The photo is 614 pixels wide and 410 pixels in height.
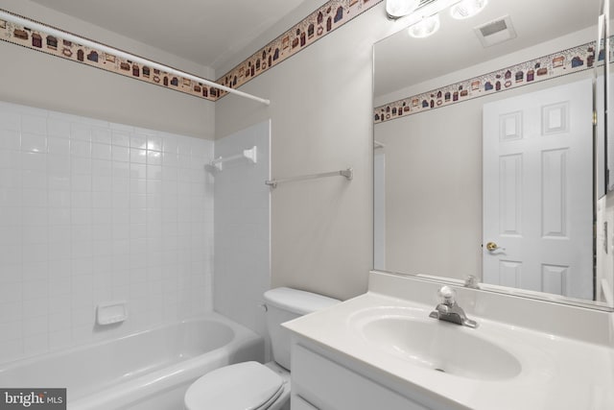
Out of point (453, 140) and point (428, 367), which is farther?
point (453, 140)

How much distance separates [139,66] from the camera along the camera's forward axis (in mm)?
2021

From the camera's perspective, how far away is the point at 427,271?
3.62ft

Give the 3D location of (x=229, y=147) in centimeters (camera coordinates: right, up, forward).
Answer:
(-60, 44, 219)

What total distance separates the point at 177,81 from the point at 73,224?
1248 millimetres

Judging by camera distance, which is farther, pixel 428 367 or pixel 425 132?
pixel 425 132

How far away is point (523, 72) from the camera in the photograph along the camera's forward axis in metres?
0.89

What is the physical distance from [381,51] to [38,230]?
2081 millimetres

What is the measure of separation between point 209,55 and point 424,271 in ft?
7.07

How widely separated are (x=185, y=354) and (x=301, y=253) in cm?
128

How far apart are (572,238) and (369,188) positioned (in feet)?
2.24

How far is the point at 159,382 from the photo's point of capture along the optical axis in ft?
4.25

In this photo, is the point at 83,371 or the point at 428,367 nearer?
the point at 428,367

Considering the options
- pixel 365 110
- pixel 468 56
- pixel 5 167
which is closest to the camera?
pixel 468 56

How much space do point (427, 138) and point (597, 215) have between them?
22.0 inches

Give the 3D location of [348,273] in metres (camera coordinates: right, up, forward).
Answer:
(0.20, -0.32, 1.35)

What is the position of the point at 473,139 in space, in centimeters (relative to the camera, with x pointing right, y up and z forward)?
(59, 23, 101)

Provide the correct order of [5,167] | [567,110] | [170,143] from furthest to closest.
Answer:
1. [170,143]
2. [5,167]
3. [567,110]

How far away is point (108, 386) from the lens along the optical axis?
1.73 metres

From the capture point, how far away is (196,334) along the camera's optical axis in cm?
214

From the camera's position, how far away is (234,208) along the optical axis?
2.11 m

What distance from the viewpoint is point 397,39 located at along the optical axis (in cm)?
119

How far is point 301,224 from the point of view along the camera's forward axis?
5.20ft
